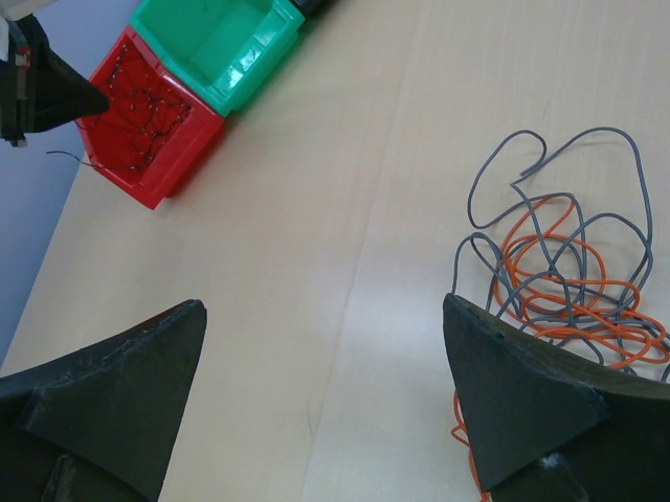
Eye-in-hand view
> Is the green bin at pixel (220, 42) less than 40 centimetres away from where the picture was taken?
no
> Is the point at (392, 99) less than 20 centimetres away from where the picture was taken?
no
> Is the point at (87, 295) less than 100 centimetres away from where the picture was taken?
yes
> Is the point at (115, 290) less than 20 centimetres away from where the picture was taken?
no
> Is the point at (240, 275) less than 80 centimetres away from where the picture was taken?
yes
